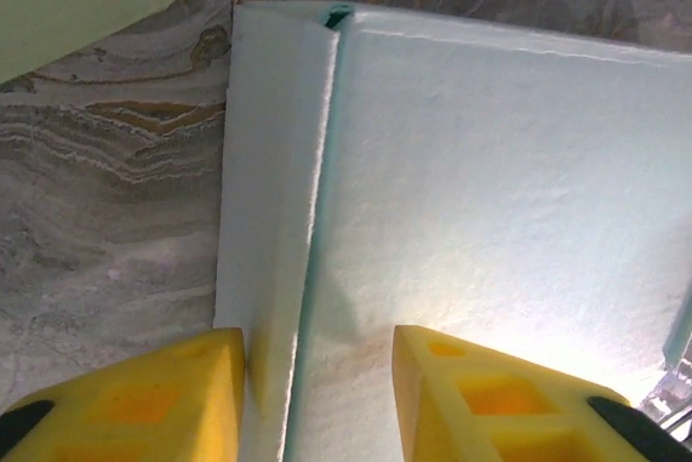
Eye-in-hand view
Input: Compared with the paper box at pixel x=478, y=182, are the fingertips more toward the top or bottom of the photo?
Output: The fingertips are closer to the bottom edge than the paper box at pixel x=478, y=182.
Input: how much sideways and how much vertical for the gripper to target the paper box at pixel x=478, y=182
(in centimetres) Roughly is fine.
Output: Go 3 centimeters to the right and 3 centimeters up.
